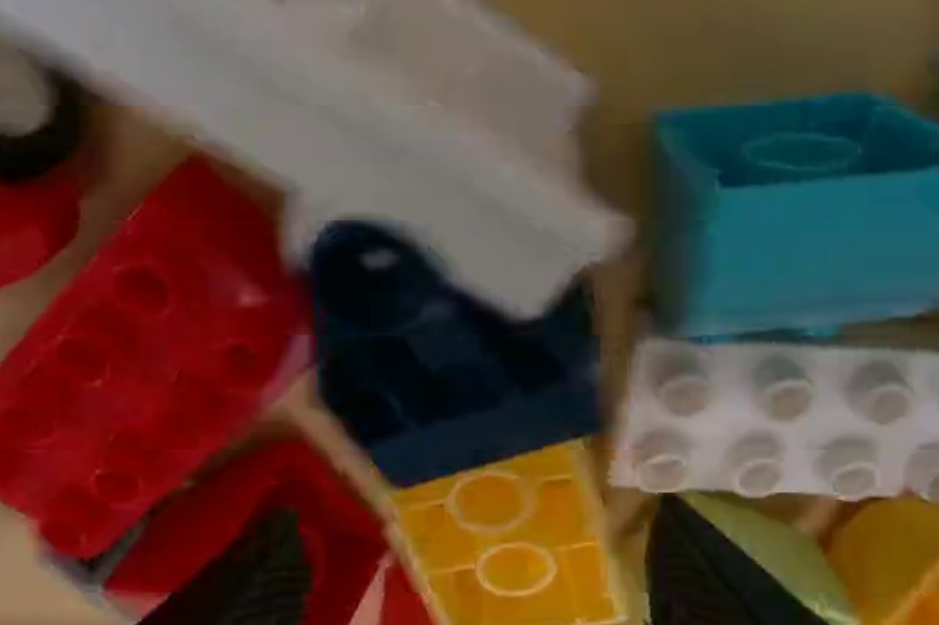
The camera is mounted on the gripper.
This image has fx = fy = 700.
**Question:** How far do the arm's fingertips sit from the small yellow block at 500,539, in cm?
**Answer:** 2.0 centimetres

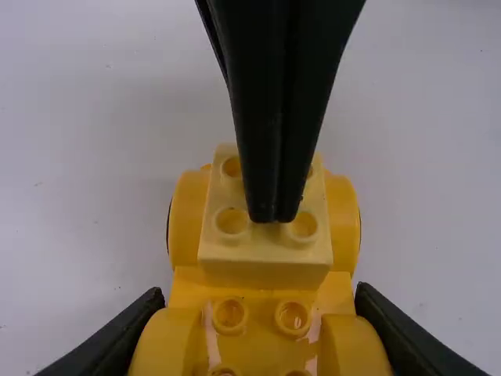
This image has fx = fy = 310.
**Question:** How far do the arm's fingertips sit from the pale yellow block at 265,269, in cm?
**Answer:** 2.3 centimetres

